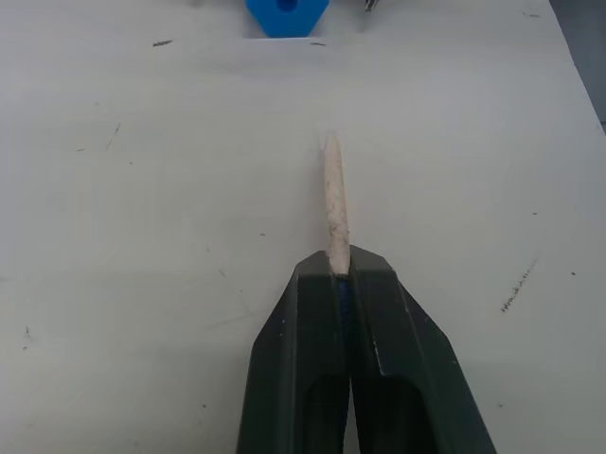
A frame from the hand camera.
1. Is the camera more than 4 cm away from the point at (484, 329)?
yes
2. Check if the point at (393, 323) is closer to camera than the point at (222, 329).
yes
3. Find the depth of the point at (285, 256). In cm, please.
10.5
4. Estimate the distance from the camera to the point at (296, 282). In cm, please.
7.4
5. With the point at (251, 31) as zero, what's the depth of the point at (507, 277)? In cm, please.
-5.7
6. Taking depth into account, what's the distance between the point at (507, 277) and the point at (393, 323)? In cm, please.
5.4
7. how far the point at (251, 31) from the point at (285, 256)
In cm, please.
10.7
